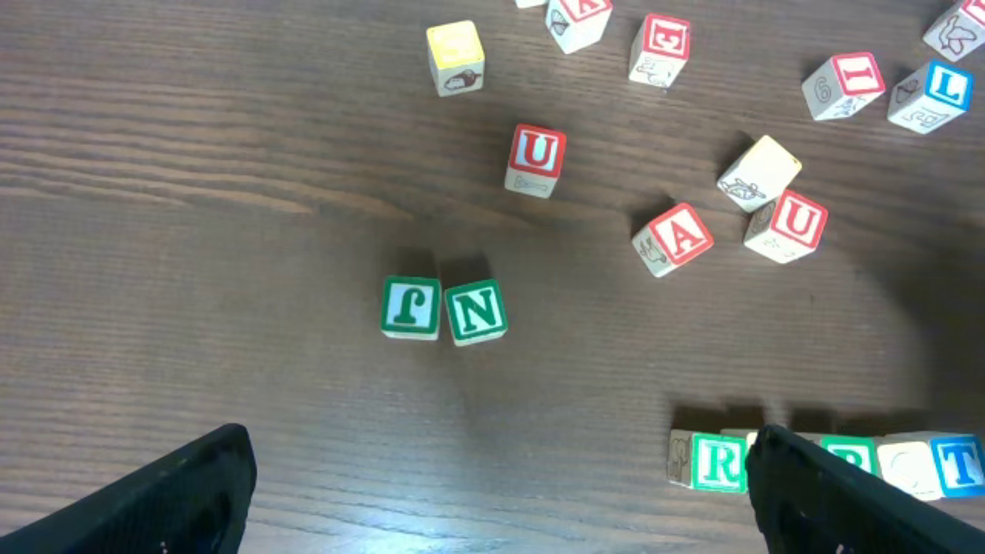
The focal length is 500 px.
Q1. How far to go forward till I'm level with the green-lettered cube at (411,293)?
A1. 166 mm

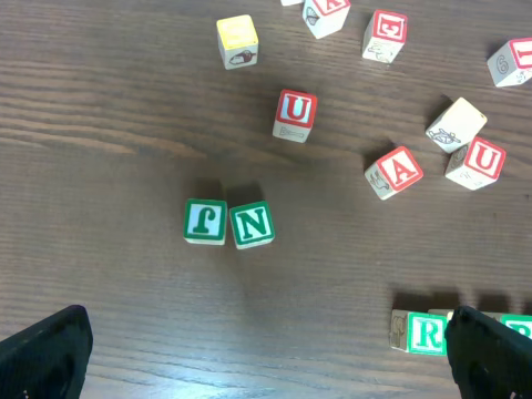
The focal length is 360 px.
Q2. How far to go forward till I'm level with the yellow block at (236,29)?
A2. 265 mm

